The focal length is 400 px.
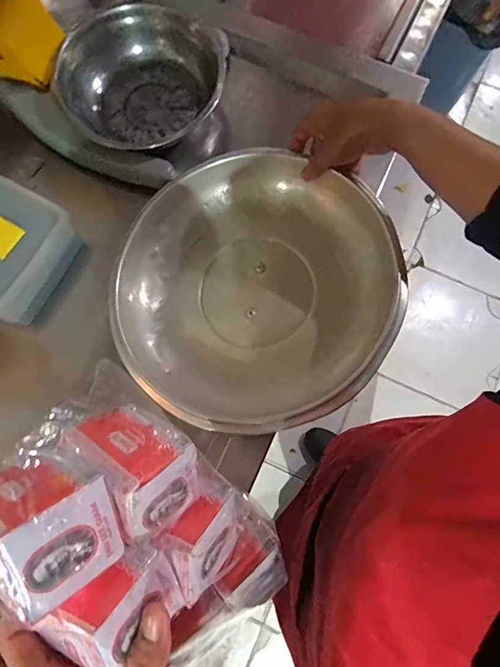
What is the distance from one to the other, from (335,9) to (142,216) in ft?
2.223

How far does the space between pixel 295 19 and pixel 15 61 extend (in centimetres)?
56.3

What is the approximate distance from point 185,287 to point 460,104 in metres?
1.719

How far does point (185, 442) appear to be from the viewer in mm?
247

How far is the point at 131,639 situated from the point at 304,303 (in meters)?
0.334

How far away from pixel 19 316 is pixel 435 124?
45.3 cm

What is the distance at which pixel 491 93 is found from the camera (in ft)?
5.229

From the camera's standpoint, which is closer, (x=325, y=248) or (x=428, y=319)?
(x=325, y=248)

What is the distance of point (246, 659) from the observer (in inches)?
44.26

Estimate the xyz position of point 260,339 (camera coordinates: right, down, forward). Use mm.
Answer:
(11, 7, 451)

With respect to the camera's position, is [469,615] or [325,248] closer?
[469,615]

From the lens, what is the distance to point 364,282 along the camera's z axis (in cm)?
43.4

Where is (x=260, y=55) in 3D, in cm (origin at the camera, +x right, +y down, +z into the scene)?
(1.5, -38.0, 55.2)

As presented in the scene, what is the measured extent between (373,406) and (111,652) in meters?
1.153

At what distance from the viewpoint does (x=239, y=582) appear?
11.42 inches

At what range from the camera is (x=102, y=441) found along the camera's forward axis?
0.787 feet

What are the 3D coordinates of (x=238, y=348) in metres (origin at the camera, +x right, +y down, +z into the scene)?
(-0.013, 0.017, 0.451)

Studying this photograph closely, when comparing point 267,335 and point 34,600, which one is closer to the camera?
point 34,600

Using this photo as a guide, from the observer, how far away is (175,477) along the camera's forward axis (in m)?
0.234

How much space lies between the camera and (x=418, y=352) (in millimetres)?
1346

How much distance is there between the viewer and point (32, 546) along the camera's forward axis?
0.180 meters

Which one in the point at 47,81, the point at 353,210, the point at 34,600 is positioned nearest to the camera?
the point at 34,600

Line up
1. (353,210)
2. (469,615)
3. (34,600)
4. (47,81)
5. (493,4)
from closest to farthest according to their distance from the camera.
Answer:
(469,615)
(34,600)
(353,210)
(47,81)
(493,4)
